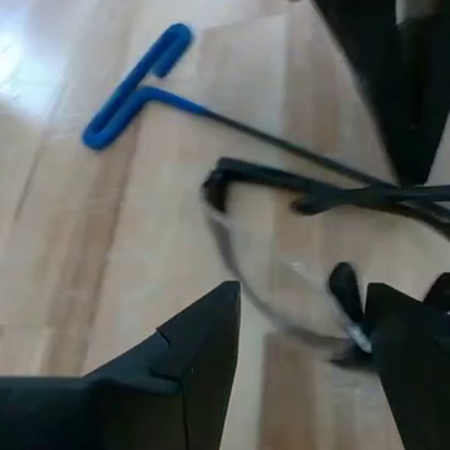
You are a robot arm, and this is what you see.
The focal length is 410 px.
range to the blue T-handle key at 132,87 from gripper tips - 148 millimetres.
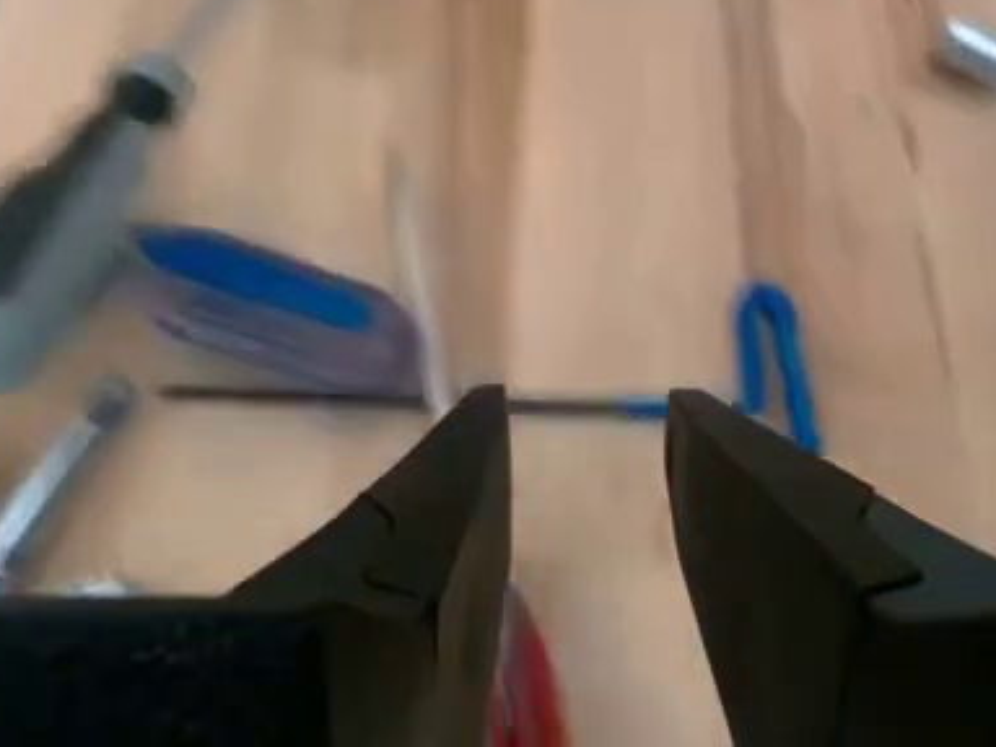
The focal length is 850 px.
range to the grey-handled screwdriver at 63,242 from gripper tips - 132 millimetres.
